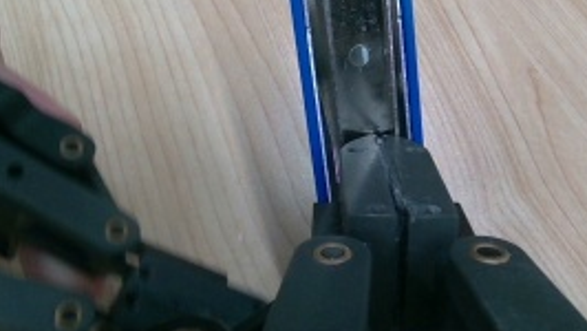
<question>Report the depth value at the surface at 36,274. Roughly is fine. Tell me briefly.</question>
<answer>5 in.</answer>
<question>Distance of the surface at 82,67 from the lens? Roughly is fine. Answer in a sentence.</question>
<answer>It's roughly 8 in from the lens.</answer>
<question>Please report the distance between the lens and the surface at 279,29. Roughly is fine. Tell me briefly.</question>
<answer>Somewhere near 8 in.</answer>
<question>how far apart the surface at 82,67 and the surface at 515,113
Roughly is fine. Tell me briefly.</question>
<answer>Around 7 in, point to point.</answer>
<question>Can you estimate how far the surface at 279,29 is from the surface at 29,250? Roughly is fine. Tell me briefly.</question>
<answer>5 in or so.</answer>
